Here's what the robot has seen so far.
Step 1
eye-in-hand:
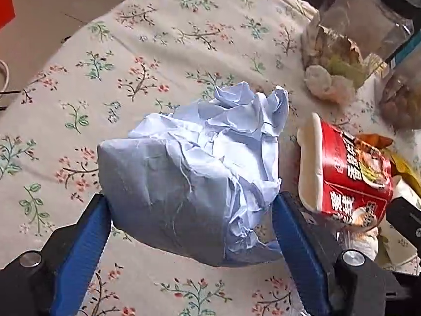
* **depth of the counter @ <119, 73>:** 0.305 meters
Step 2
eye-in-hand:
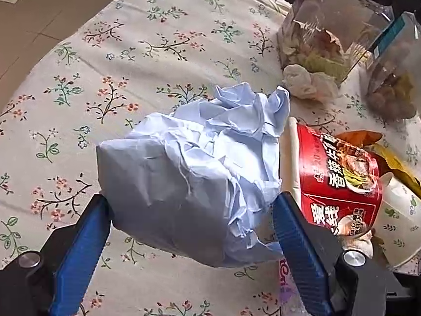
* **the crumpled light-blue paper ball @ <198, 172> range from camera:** 0.095 meters
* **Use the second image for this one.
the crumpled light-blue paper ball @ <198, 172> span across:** 0.069 meters
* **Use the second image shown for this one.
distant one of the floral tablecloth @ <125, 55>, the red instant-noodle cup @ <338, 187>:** the floral tablecloth
